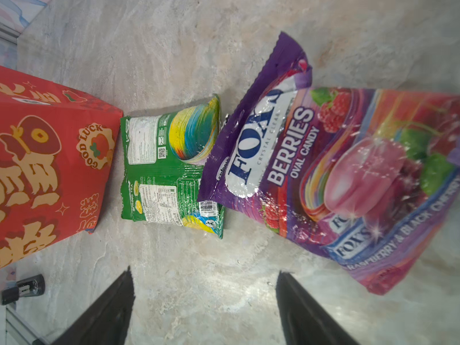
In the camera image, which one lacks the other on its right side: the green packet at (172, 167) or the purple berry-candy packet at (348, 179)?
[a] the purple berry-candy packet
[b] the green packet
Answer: a
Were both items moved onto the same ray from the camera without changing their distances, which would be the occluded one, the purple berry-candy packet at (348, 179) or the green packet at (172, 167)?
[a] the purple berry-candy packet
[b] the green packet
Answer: b
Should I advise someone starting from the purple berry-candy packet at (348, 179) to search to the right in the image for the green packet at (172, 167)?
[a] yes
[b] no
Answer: b
